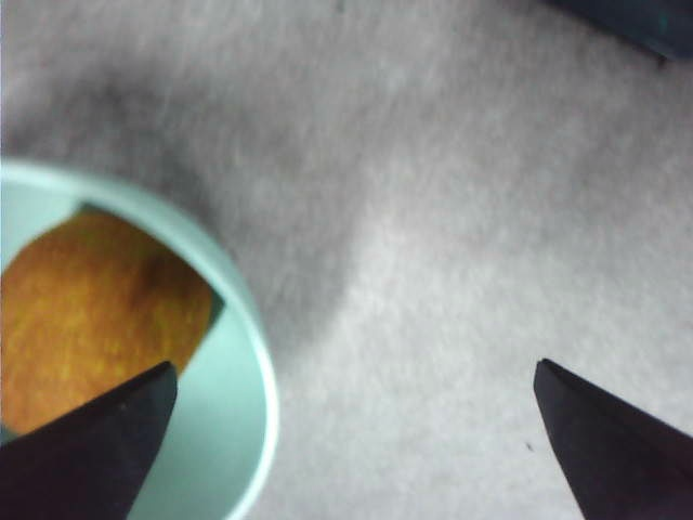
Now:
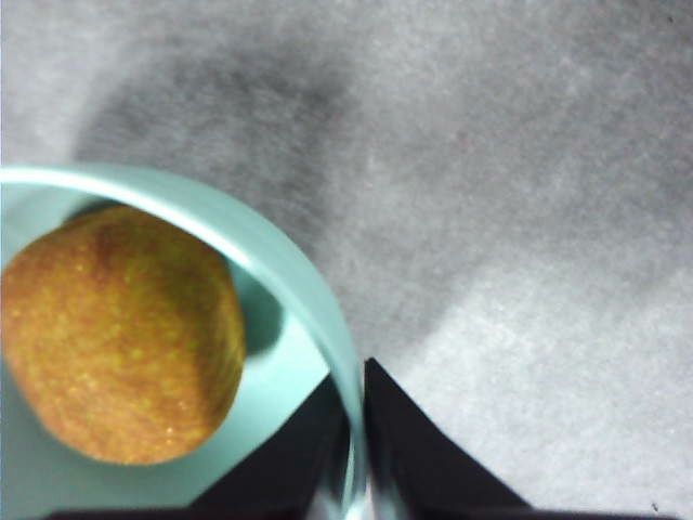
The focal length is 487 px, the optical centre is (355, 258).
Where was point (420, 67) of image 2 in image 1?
[268, 76]
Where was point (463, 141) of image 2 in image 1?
[312, 135]
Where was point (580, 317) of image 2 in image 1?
[434, 280]
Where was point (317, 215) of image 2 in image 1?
[196, 210]
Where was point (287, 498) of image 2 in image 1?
on the gripper
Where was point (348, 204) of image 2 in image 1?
[222, 198]
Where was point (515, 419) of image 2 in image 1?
[398, 381]
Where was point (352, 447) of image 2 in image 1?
on the gripper
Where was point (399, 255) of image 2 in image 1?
[274, 240]
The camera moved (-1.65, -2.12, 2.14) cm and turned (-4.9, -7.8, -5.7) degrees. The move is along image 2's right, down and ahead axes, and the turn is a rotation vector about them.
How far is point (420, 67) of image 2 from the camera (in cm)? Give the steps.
Match in image 1: (268, 76)
Lens distortion: small
Without the rotation = (268, 76) rotated by (4.9, 7.8, 5.7) degrees = (354, 25)
Shift in x = 354 - 420 = -66 px
Pixels from centre = 354 - 355 = -1 px
Depth = (focal length · move right - pixels from centre · move ahead) / shift = (487 · (-1.65) - (-1) · 2.14) / (-66) = (-803.55 - (-2.14)) / (-66) = -801.41 / (-66) = 12.1 cm
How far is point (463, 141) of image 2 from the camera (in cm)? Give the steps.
Match in image 1: (312, 135)
Lens distortion: small
Without the rotation = (312, 135) rotated by (4.9, 7.8, 5.7) degrees = (393, 89)
Shift in x = 393 - 463 = -70 px
Pixels from centre = 393 - 355 = 38 px
Depth = (focal length · move right - pixels from centre · move ahead) / shift = (487 · (-1.65) - 38 · 2.14) / (-70) = (-803.55 - 81.32) / (-70) = -884.87 / (-70) = 12.6 cm
